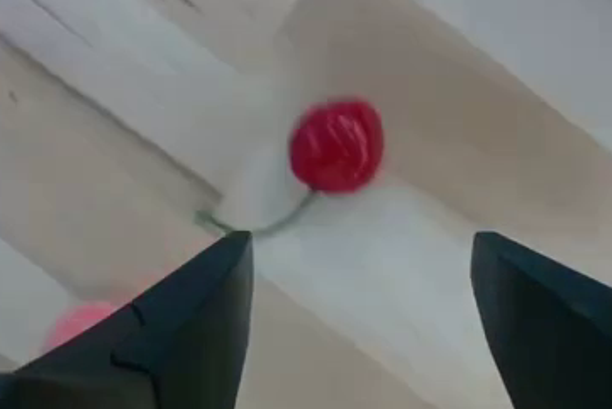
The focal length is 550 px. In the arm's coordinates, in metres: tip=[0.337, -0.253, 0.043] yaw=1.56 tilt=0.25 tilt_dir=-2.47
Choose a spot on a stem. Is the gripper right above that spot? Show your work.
Stem: at (300, 207)
Spot straight below the gripper: (390, 198)
Gap right in the picture ≈ -0.025 m
Gap up in the picture ≈ -0.004 m
Picture right, in the arm's axes = (cos(yaw), sin(yaw)) = (cos(1.56), sin(1.56)) = (0.011, 1.000)
Picture up, in the arm's axes = (-sin(yaw), cos(yaw)) = (-1.000, 0.011)
Move = gap right × picture right + gap up × picture up = -0.025 × (0.011, 1.000) + (-0.004) × (-1.000, 0.011) = (0.004, -0.025) m
Target = tip + move = (0.337, -0.253) + (0.004, -0.025) = (0.341, -0.278) m
Length of the move = √(0.004² + (-0.025)²) = 0.025 m
Lined up (within 0.02 m)? 0.025 ≥ 0.02, so no
